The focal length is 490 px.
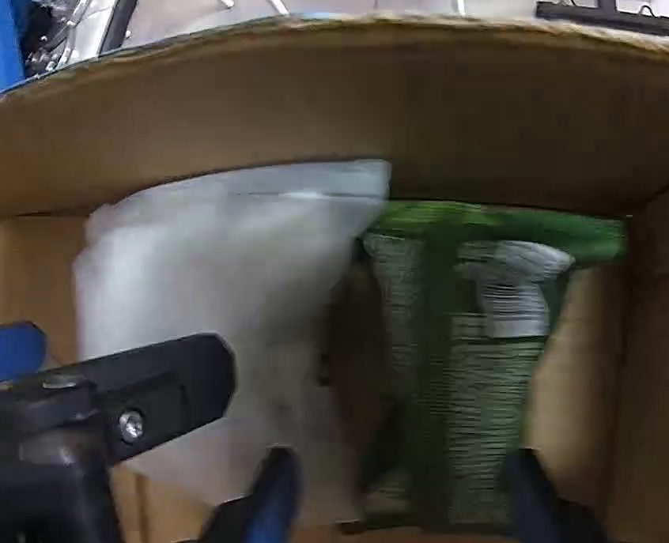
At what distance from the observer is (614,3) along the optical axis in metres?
0.75

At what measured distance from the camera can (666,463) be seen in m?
0.10

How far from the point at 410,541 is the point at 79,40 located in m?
0.79

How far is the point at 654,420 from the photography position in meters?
0.11

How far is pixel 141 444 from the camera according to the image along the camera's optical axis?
0.277 feet

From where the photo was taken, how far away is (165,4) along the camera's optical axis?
1069 millimetres

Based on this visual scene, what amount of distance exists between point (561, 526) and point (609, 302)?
0.303 ft

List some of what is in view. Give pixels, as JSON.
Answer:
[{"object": "green printed foil pouch", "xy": [469, 351]}]

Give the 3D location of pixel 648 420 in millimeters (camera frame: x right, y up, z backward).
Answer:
(93, -43, -118)

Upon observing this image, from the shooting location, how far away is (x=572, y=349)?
0.15 m

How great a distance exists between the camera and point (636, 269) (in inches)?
5.42

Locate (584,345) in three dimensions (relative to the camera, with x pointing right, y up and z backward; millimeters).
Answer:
(86, -24, -150)

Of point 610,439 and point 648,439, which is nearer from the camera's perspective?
point 648,439

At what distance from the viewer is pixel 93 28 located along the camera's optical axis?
24.30 inches

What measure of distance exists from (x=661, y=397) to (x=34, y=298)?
0.909 feet

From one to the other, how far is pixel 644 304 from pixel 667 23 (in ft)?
3.16
